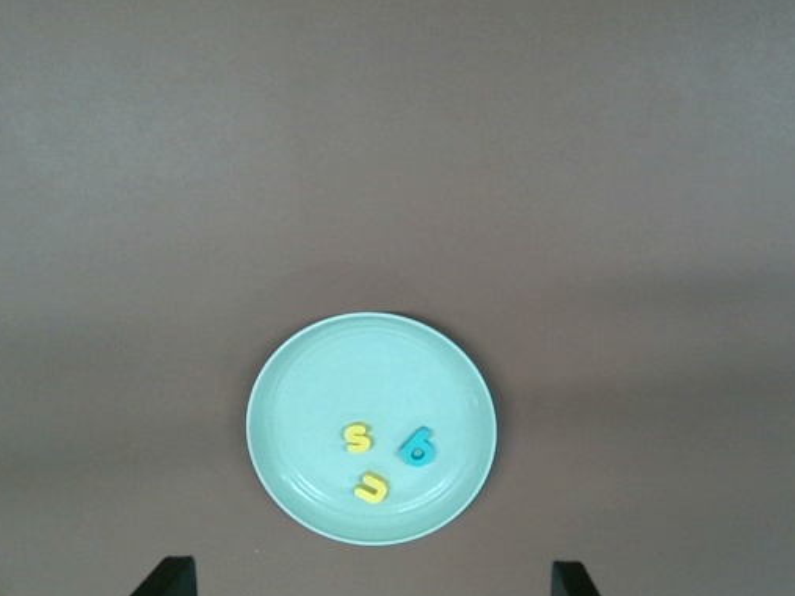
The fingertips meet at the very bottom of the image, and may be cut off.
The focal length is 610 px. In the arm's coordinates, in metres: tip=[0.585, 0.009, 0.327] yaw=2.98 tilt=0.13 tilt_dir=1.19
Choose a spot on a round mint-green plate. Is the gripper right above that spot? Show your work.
Round mint-green plate: pixel (389, 374)
Going straight down, the gripper lands at: (412, 334)
Offset right in the image ≈ -0.019 m
Offset up in the image ≈ -0.033 m
Image right, in the arm's axes = (cos(yaw), sin(yaw)) = (cos(2.98), sin(2.98)) = (-0.987, 0.161)
Image up, in the arm's axes = (-sin(yaw), cos(yaw)) = (-0.161, -0.987)
Move = offset right × image right + offset up × image up = -0.019 × (-0.987, 0.161) + (-0.033) × (-0.161, -0.987) = (0.024, 0.030) m
Target = tip + move = (0.585, 0.009) + (0.024, 0.030) = (0.609, 0.039) m
Length of the move = √(0.024² + 0.030²) = 0.038 m
Lined up (within 0.02 m)? 0.038 ≥ 0.02, so no
